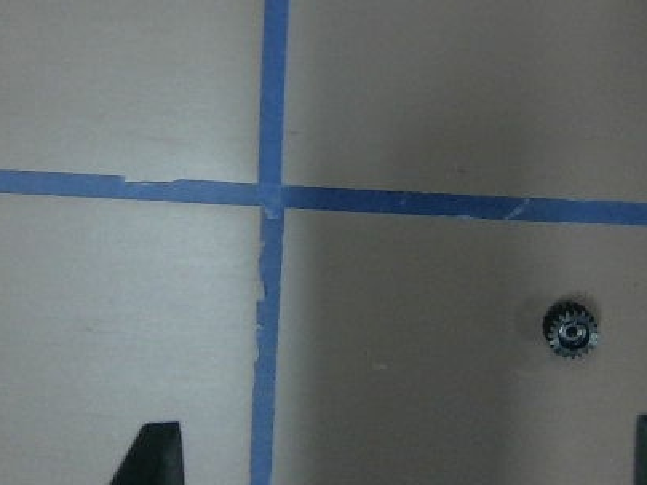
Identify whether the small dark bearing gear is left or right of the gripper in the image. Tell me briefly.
Easy: right.
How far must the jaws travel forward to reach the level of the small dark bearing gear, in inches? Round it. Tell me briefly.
Close to 6 inches.
